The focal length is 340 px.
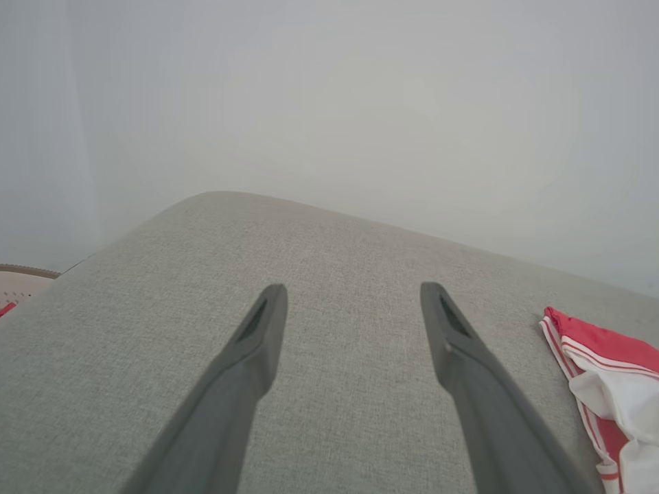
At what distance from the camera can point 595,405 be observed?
22.9cm

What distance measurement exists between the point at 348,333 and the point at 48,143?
706 mm

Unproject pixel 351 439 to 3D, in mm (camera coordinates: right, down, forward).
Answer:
(14, 121, 212)

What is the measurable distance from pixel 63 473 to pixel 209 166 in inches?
23.01

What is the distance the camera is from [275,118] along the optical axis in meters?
0.61

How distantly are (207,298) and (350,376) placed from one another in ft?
0.45

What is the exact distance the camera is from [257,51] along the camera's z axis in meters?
0.55

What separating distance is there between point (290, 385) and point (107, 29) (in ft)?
2.21

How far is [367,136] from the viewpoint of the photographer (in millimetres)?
595

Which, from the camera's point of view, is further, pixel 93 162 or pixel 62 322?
pixel 93 162

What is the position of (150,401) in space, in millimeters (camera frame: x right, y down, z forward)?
(-110, 96, 218)

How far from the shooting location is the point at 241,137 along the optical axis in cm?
64.0

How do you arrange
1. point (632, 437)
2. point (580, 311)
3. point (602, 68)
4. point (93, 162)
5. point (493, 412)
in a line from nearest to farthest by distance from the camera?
point (493, 412), point (632, 437), point (580, 311), point (602, 68), point (93, 162)

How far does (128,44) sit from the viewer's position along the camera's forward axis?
585 millimetres

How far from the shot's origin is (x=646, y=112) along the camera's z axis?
487 millimetres

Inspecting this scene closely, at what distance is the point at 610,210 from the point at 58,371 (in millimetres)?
802

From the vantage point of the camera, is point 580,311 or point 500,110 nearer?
point 580,311

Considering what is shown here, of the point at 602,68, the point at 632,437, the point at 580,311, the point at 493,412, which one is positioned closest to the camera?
the point at 493,412

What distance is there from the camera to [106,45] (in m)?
0.59

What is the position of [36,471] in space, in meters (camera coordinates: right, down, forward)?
(-0.153, 0.117, 0.180)

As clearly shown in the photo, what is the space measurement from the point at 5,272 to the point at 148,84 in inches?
16.64

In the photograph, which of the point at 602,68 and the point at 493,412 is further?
the point at 602,68

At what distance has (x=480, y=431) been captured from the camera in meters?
0.06
